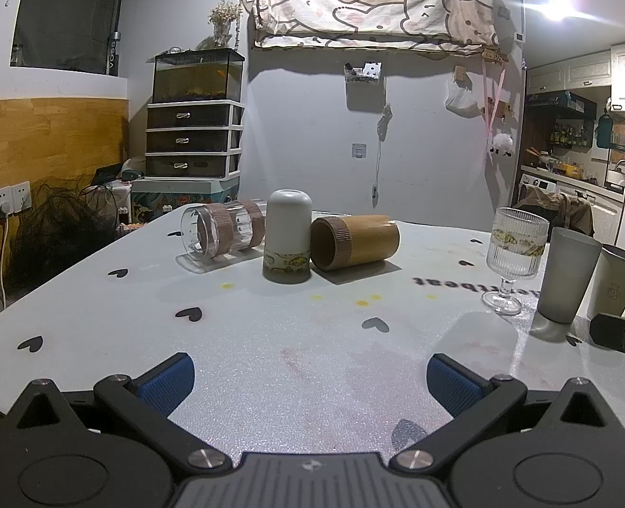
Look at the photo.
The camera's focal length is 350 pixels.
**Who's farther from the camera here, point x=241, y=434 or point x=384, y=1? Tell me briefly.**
Of point x=241, y=434 and point x=384, y=1, the more remote from the camera is point x=384, y=1.

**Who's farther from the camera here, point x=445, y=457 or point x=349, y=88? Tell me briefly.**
Of point x=445, y=457 and point x=349, y=88, the more remote from the camera is point x=349, y=88.

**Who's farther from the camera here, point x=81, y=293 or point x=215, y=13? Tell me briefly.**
Of point x=81, y=293 and point x=215, y=13, the more remote from the camera is point x=215, y=13.

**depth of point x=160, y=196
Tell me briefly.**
Point x=160, y=196 is at a depth of 114.2 cm.

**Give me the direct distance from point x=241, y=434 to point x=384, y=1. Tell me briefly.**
Taking depth into account, point x=241, y=434 and point x=384, y=1 are 143.1 cm apart.

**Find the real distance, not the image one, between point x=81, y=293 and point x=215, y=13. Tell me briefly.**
The vector from point x=81, y=293 to point x=215, y=13 has a length of 119.7 cm.

